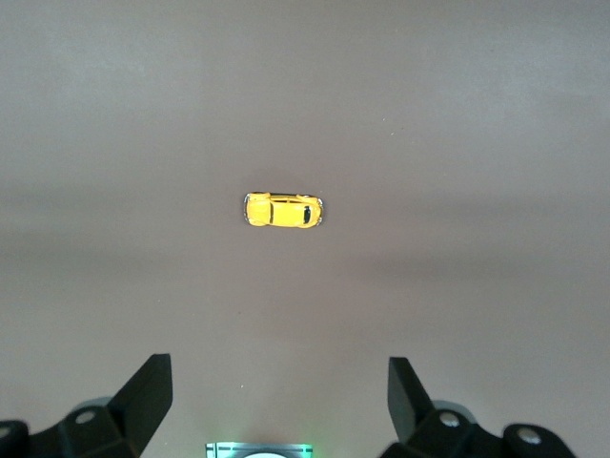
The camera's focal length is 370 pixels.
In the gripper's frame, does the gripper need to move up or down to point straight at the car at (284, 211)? It's up in the gripper's frame.
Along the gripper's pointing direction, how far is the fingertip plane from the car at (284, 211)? Still 35.3 centimeters.
